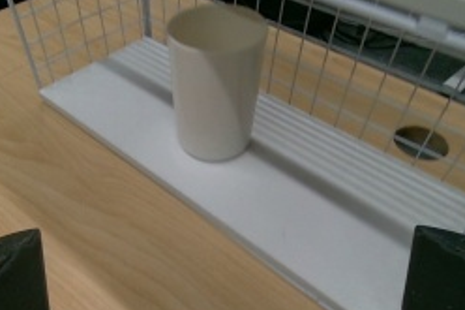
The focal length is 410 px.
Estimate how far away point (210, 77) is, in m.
0.28
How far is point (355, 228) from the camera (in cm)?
30.1
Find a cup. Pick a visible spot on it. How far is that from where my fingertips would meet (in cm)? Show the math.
Where the fingertips would meet: pixel (222, 237), depth ≈ 11.2 cm
Cup: pixel (216, 81), depth ≈ 28.3 cm
Forward = object depth - fingertip depth = 28.3 - 11.2 = 17.1 cm
Right of the fingertips ≈ 0.9 cm
Down from the fingertips ≈ -9.8 cm
Straight-line distance = sqrt(forward^2 + right^2 + down^2) = sqrt(17.1^2 + 0.9^2 + (-9.8)^2) = 19.7 cm
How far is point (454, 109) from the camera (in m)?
0.41
